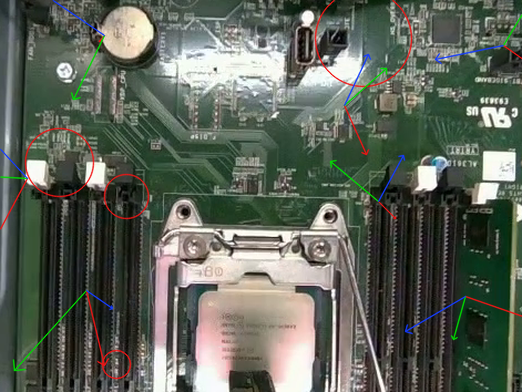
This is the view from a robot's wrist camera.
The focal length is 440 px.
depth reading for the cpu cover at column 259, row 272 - 16.1cm
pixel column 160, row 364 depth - 16.1cm
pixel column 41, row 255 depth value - 15.7cm
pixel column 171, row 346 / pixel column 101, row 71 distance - 10.8cm
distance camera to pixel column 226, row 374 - 15.8cm
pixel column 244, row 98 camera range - 16.9cm
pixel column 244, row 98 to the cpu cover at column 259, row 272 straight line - 6.6cm
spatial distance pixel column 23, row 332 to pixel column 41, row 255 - 3.0cm
